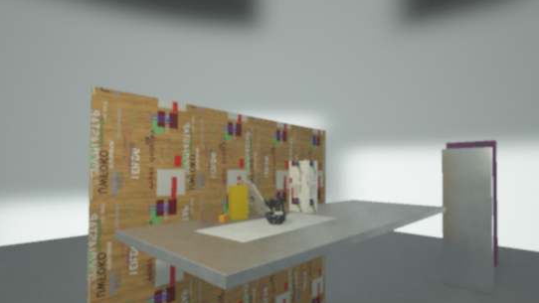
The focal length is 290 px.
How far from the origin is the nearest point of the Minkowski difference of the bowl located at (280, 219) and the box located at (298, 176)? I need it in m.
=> approx. 0.290 metres
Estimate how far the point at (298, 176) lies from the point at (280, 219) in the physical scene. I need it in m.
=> approx. 0.412 metres
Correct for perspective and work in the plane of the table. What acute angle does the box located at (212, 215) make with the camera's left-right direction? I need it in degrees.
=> approx. 28°
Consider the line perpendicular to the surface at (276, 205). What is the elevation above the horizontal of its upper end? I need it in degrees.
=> approx. 1°
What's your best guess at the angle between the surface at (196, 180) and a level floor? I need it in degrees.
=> approx. 90°
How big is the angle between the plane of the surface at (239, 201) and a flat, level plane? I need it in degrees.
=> approx. 90°
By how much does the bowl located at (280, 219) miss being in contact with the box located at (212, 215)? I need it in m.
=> approx. 0.181 metres
